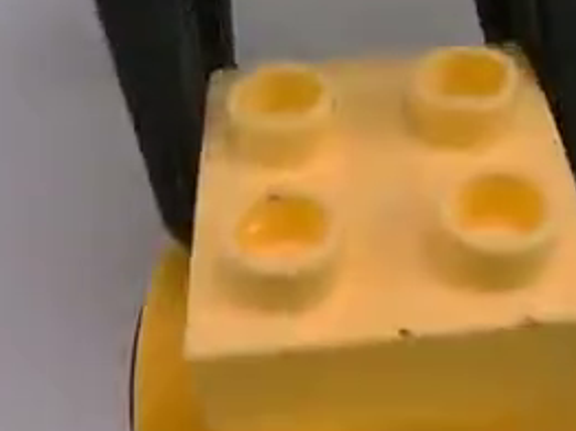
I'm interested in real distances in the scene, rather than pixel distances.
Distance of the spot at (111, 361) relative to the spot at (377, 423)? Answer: 6.2 cm
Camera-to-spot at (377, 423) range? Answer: 7.4 cm
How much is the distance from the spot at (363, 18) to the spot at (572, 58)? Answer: 9.9 cm
